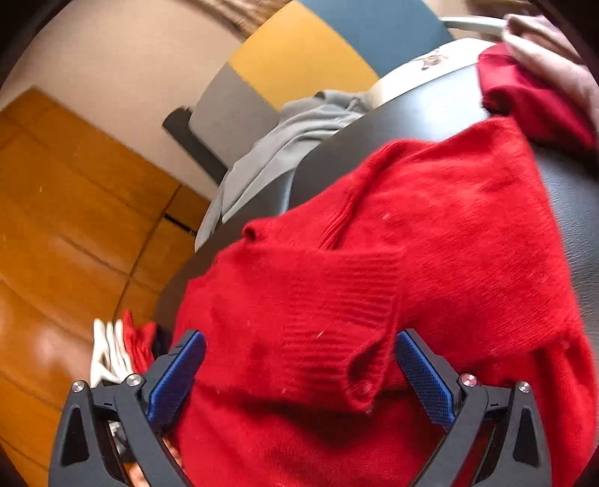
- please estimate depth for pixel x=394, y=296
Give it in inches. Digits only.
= 4.3
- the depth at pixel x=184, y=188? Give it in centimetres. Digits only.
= 134.8
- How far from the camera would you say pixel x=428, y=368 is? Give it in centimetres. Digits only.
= 7.4
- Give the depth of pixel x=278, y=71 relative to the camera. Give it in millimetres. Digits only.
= 620
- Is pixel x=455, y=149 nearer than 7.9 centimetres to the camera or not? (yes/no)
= No
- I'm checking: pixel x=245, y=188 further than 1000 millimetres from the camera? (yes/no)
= No
